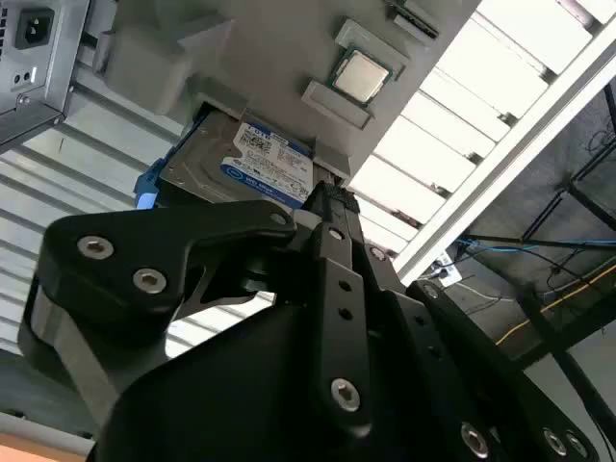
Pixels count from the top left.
gripper aperture needed for the small chip at (360, 77)?
1.4 inches

